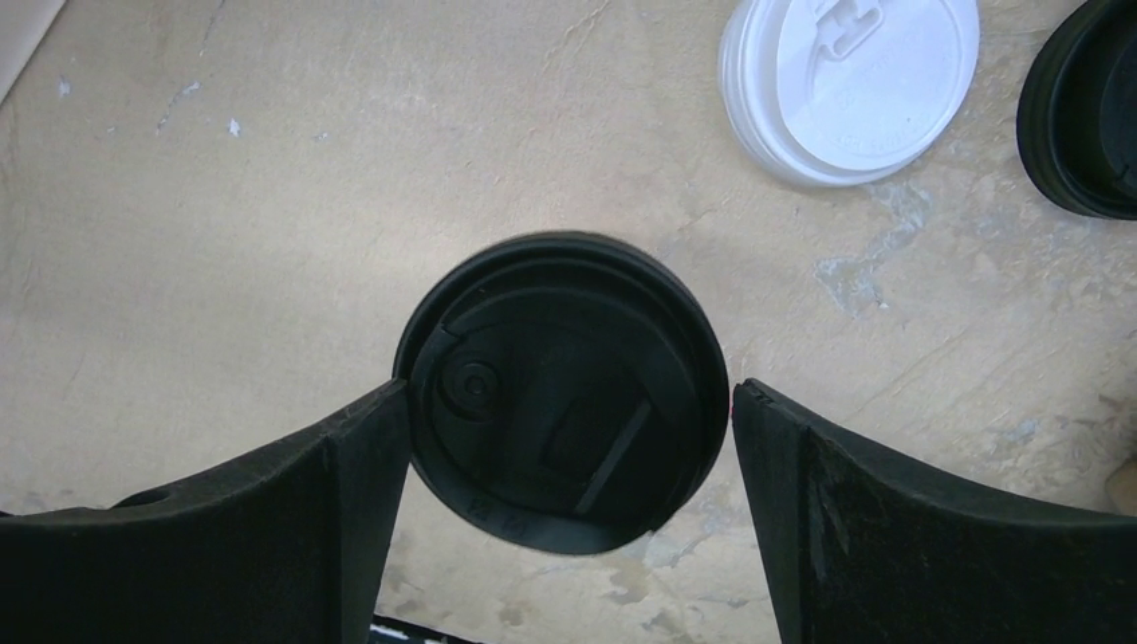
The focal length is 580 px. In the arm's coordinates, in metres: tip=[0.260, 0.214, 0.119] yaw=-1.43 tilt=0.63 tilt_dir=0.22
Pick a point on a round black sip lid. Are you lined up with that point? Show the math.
Round black sip lid: at (562, 389)
Spot straight below the gripper: (573, 390)
Offset right in the picture ≈ -0.001 m
Offset up in the picture ≈ 0.004 m
Picture right, in the arm's axes = (cos(yaw), sin(yaw)) = (cos(-1.43), sin(-1.43)) = (0.140, -0.990)
Picture up, in the arm's axes = (-sin(yaw), cos(yaw)) = (0.990, 0.140)
Move = offset right × picture right + offset up × picture up = -0.001 × (0.140, -0.990) + 0.004 × (0.990, 0.140) = (0.004, 0.002) m
Target = tip + move = (0.260, 0.214) + (0.004, 0.002) = (0.264, 0.216) m
Distance to move = √(0.004² + 0.002²) = 0.004 m
Lined up (within 0.02 m)? 0.004 < 0.02, so yes
